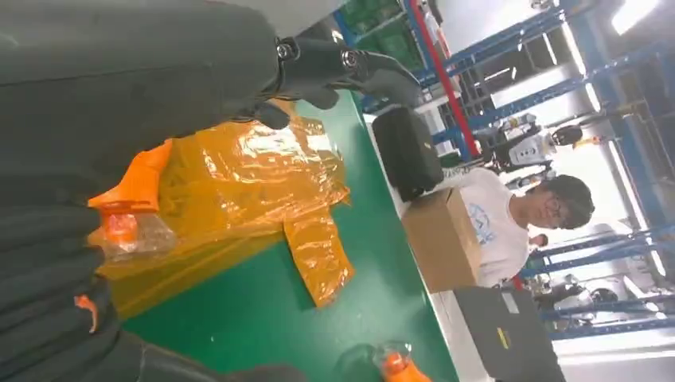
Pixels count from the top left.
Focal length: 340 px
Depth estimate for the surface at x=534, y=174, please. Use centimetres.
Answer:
291.0 centimetres.
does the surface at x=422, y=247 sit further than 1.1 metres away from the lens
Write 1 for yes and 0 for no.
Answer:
0
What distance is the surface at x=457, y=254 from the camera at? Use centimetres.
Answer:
81.5 centimetres.
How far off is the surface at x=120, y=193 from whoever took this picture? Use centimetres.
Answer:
21.0 centimetres.
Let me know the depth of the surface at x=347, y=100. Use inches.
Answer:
31.7 inches.
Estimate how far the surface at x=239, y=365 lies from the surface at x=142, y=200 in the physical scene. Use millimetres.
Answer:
189 millimetres.
